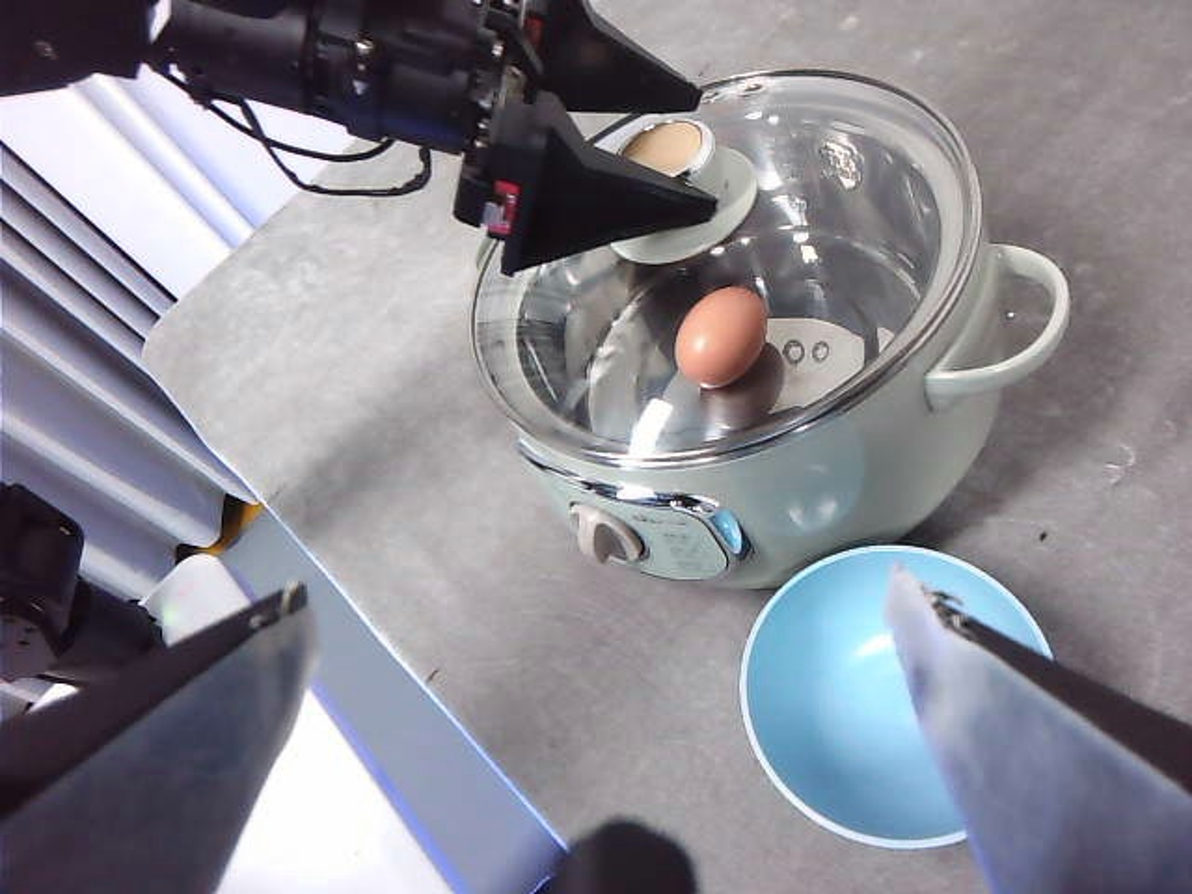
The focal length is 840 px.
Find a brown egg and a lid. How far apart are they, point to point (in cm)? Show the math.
Brown egg: at (721, 334), depth: about 42.6 cm
Lid: at (853, 237), depth: about 44.6 cm
Gap across the image: about 9.0 cm
Depth gap = 44.6 - 42.6 = 2.0 cm
Total distance = sqrt(gap across the image^2 + depth gap^2) = sqrt(9.0^2 + 2.0^2) = 9.2 cm
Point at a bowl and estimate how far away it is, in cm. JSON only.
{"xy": [839, 740], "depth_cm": 37.2}
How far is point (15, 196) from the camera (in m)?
1.362
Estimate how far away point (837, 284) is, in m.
0.474
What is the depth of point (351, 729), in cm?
48.8
